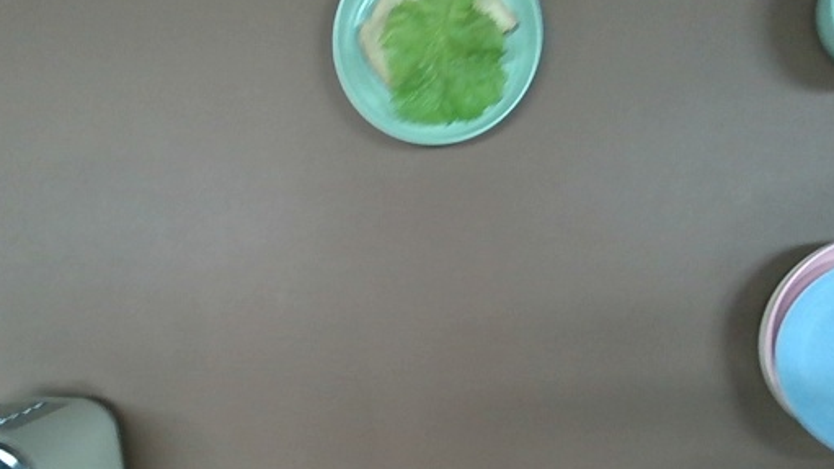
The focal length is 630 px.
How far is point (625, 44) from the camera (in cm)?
60.6
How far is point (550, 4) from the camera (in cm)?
60.6
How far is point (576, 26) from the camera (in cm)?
60.7
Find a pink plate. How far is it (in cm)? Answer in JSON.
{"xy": [808, 268], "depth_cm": 59.1}
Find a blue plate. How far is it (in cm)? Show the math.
Pixel: (366, 90)
Edge pixels: (333, 37), (542, 37)
Span in the image = 542 - 333 = 209 px
Physical span ≈ 19.8 cm
Depth = focal length * physical span / span in the image = 630 * 19.8 / 209 = 59.7 cm
